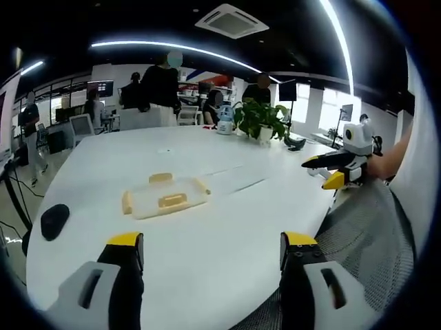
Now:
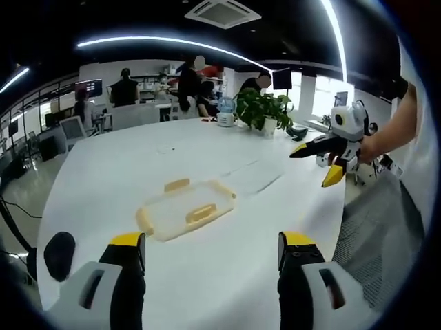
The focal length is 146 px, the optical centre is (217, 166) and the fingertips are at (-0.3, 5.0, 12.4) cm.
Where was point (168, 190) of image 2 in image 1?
[152, 181]
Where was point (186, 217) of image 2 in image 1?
[158, 201]
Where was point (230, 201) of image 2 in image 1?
[204, 196]
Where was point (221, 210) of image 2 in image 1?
[194, 201]
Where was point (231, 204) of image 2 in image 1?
[205, 198]
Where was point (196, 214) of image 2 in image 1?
[167, 200]
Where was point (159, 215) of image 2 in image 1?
[140, 199]
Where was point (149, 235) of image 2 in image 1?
[128, 214]
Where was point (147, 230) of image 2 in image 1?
[127, 209]
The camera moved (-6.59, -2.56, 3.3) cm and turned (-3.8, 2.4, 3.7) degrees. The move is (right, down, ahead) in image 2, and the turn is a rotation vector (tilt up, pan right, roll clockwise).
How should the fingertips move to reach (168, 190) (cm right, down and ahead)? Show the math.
Match in image 1: (152, 181)
Lens distortion: too large to triangulate
Depth ≈ 29.2 cm
Right of the camera ≈ -10.2 cm
Down from the camera ≈ 5.0 cm
From the fingertips = (right, down, depth) − fingertips = (-10.2, 5.0, 29.2) − (-0.3, 5.0, 12.4) = (-9.9, 0.0, 16.8) cm
Between the fingers? no
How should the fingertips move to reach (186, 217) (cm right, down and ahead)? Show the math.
Match in image 1: (158, 201)
Lens distortion: too large to triangulate
Depth ≈ 22.1 cm
Right of the camera ≈ -5.0 cm
Down from the camera ≈ 8.2 cm
From the fingertips = (right, down, depth) − fingertips = (-5.0, 8.2, 22.1) − (-0.3, 5.0, 12.4) = (-4.7, 3.2, 9.7) cm
Between the fingers? no
